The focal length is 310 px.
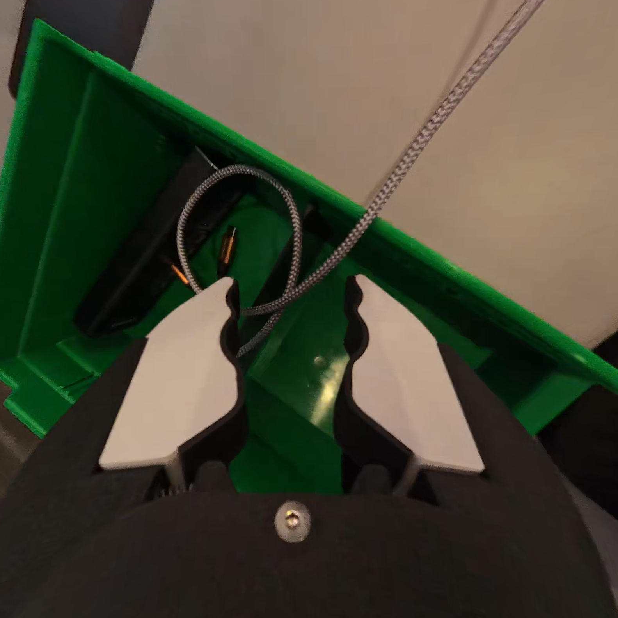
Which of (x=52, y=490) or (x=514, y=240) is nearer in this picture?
(x=52, y=490)

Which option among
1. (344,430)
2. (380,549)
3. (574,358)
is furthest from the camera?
(574,358)

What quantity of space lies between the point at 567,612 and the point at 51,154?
245 mm

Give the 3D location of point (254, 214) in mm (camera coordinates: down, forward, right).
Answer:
(-70, 228, -41)

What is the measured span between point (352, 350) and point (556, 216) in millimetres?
168

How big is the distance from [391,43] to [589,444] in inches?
10.10

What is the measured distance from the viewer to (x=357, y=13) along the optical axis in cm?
18.4

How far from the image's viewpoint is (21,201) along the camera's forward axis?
0.164 m

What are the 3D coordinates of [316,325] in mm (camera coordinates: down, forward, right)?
(12, 235, 5)

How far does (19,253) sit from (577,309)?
12.96 inches

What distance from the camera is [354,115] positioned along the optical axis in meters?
0.197

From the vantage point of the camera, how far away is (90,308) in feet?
0.730

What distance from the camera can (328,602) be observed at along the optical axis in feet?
0.140

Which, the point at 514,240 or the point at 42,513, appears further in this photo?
the point at 514,240

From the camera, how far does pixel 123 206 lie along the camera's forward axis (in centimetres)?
21.5

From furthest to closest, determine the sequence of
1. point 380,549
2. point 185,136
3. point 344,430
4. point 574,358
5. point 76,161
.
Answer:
point 185,136, point 76,161, point 574,358, point 344,430, point 380,549

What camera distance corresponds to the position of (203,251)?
0.247m

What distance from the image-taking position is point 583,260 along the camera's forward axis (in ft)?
0.598

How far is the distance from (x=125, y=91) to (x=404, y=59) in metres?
0.160

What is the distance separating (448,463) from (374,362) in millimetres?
29

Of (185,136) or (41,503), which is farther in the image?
(185,136)

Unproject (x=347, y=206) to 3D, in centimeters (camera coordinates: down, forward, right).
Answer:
(-3.7, 11.4, 1.4)

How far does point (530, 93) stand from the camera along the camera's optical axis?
0.563ft
